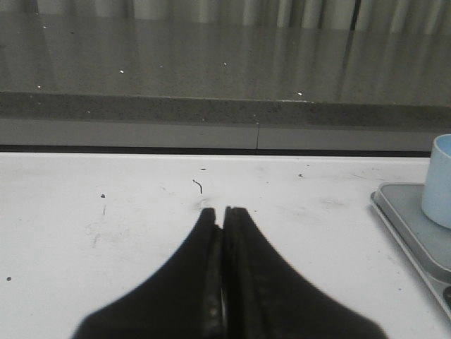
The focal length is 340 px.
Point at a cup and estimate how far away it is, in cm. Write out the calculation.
Pixel: (435, 201)
Edges: (436, 138), (436, 222)
Apparent size = 222 - 138 = 84 px
Actual size ≈ 9.0 cm
Depth = focal length × actual size / apparent size = 340 × 9.0 / 84 = 36.4 cm
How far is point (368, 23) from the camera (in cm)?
110.5
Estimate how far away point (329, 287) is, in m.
0.340
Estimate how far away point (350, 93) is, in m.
0.562
